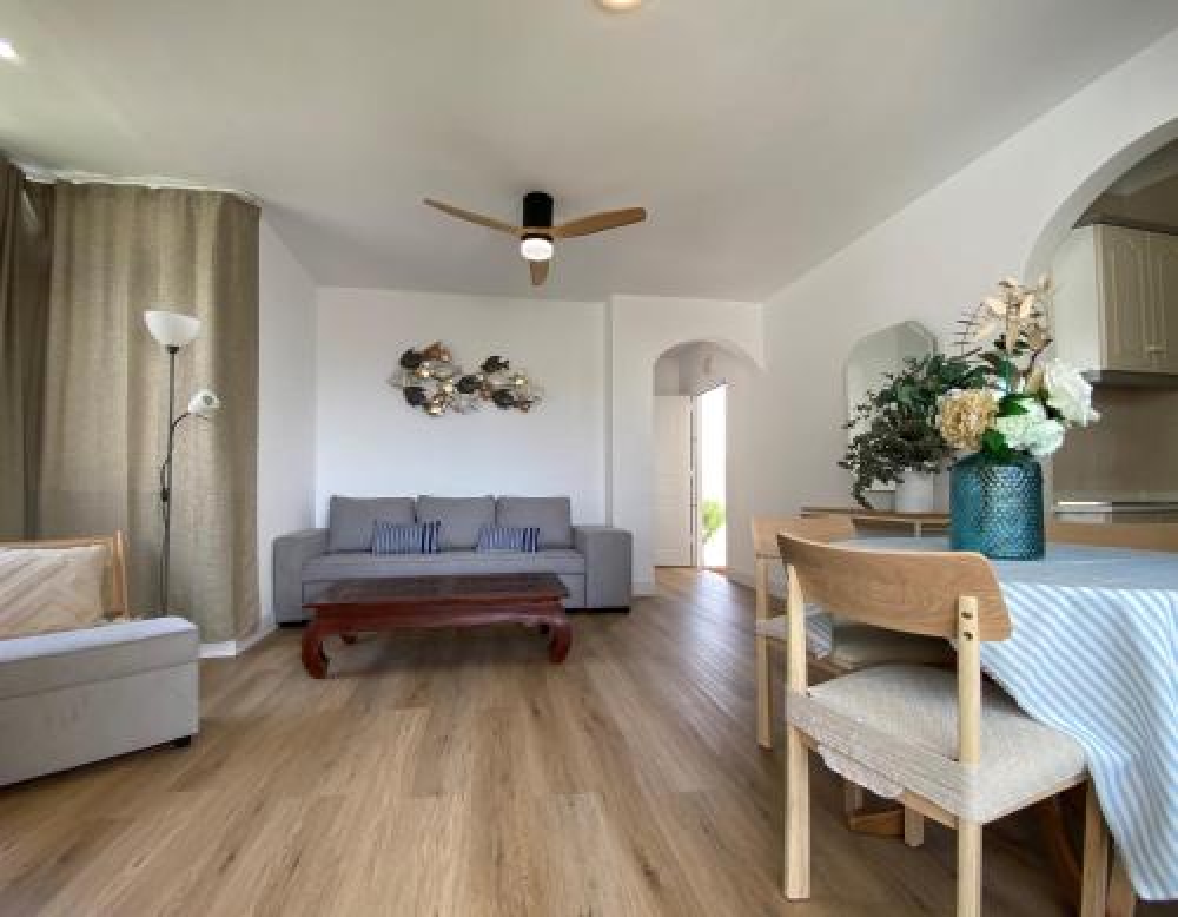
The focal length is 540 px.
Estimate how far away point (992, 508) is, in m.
1.316
